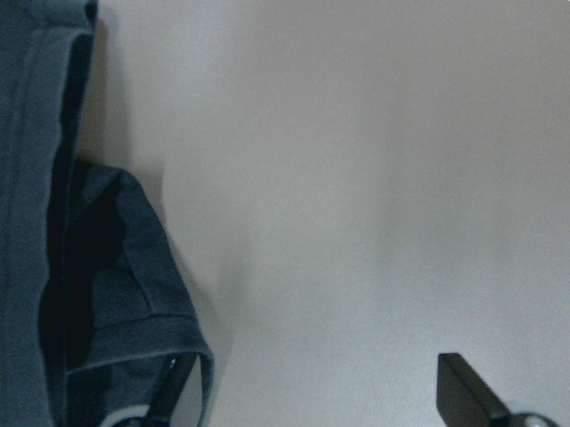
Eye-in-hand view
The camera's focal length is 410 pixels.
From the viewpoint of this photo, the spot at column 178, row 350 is 17.0 centimetres away.
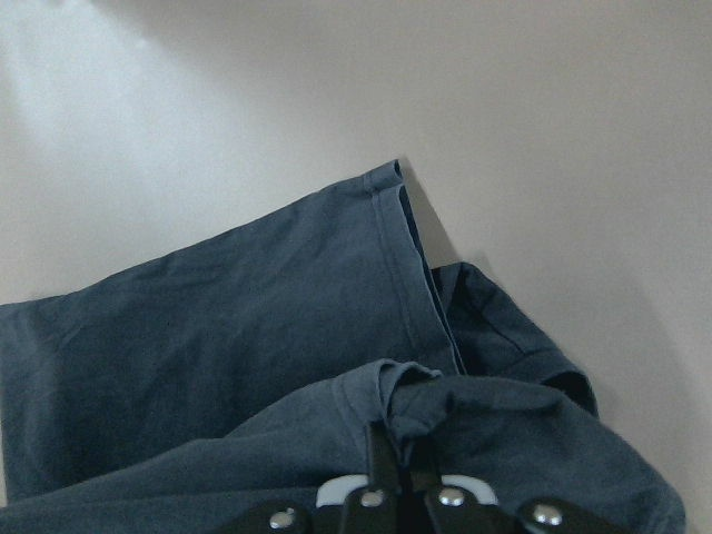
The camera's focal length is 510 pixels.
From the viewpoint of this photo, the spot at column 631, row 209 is 29.1 centimetres away.
